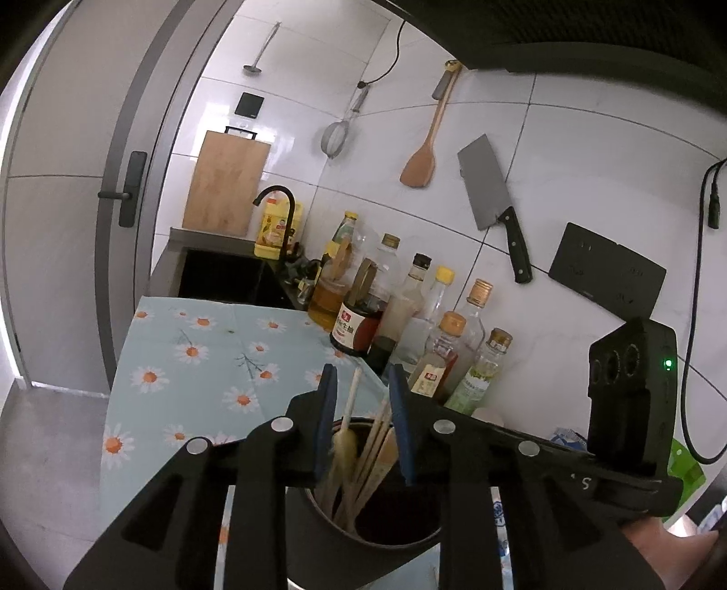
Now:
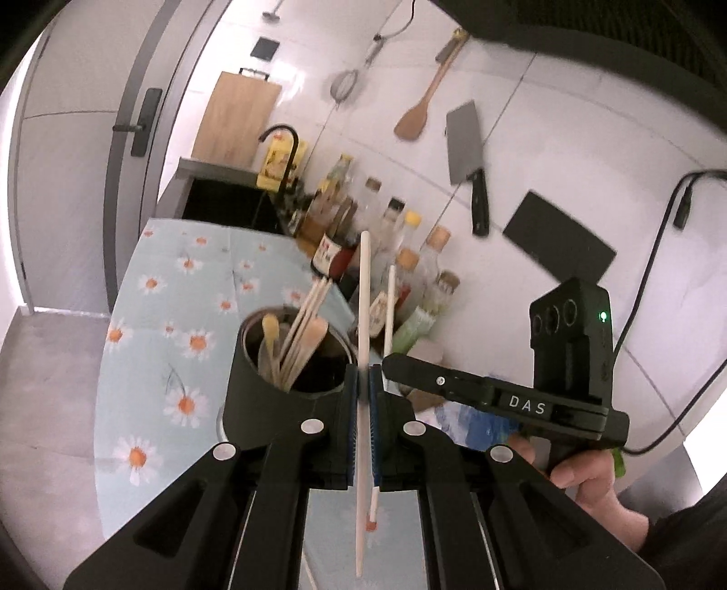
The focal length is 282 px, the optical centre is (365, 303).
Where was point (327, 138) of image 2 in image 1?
[324, 196]
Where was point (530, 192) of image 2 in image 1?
[568, 225]
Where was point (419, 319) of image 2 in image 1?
[471, 386]
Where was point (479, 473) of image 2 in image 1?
on the gripper
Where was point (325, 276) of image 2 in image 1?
[350, 351]
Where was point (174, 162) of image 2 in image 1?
[165, 233]
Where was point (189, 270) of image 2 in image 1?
[193, 359]
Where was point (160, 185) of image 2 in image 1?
[152, 255]
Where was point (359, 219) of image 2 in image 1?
[381, 282]
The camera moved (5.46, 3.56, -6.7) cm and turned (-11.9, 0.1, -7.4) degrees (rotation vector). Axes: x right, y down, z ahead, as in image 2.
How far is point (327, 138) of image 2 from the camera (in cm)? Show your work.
Match in image 1: (324, 196)
Lens distortion: too large to triangulate
Estimated depth ≈ 94.6 cm
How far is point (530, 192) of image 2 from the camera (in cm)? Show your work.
Match in image 1: (568, 225)
Lens distortion: too large to triangulate
Estimated depth ≈ 35.9 cm
